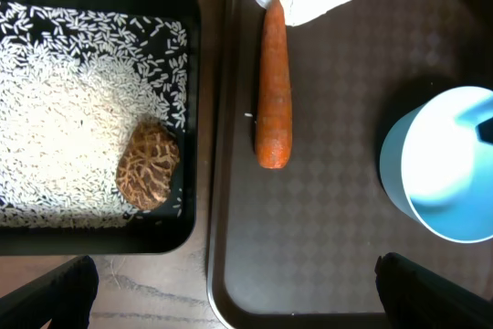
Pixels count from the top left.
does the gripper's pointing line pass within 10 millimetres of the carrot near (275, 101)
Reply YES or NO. NO
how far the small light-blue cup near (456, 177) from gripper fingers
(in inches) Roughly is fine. Looks like 11 inches.
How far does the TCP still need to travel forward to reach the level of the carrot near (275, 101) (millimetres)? 152 millimetres in the pointing direction.
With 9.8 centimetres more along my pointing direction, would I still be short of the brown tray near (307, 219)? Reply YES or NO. YES
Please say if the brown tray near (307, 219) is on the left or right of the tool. Looks like right.
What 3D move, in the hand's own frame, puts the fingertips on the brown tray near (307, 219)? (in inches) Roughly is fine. It's 2 inches right, 3 inches down and 5 inches forward in the gripper's frame.
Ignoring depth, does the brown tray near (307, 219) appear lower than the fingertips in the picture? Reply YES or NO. NO.
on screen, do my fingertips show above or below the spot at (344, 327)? In the image, the fingertips are above the spot at (344, 327).
